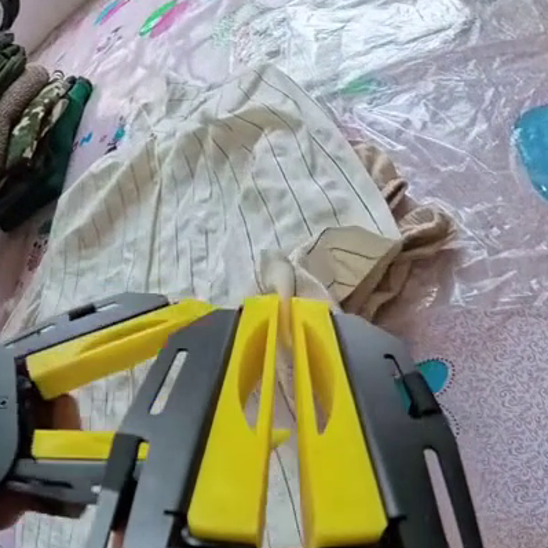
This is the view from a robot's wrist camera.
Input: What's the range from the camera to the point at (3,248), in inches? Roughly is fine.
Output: roughly 37 inches
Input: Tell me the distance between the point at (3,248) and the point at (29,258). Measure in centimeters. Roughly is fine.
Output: roughly 23 centimeters
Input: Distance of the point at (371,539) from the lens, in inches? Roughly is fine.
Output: roughly 2 inches
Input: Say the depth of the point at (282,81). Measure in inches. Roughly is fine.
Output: roughly 20 inches
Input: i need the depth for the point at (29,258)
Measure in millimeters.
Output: roughly 825 millimeters
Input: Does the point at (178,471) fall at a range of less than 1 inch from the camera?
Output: no
